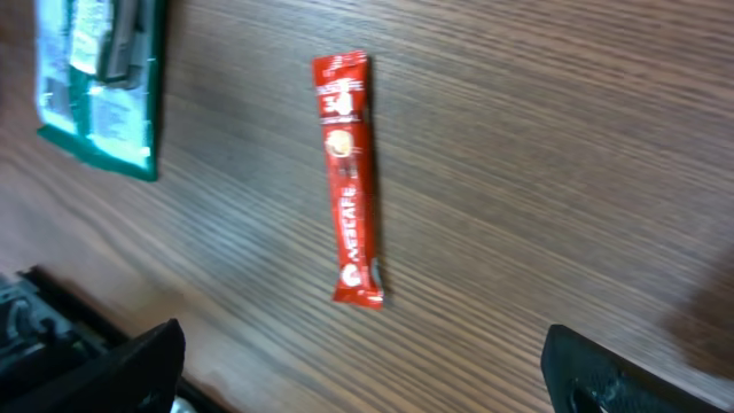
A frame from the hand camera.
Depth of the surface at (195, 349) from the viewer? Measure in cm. The camera is 34.8cm from the surface at (195, 349).
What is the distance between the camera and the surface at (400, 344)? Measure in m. 0.247m from the camera.
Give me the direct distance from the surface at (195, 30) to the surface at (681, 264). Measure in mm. My estimate is 316mm.
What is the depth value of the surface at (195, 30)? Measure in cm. The surface at (195, 30) sits about 25.8cm away.
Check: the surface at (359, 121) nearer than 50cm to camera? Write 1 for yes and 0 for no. 1
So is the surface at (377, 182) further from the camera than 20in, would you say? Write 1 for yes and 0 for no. 0
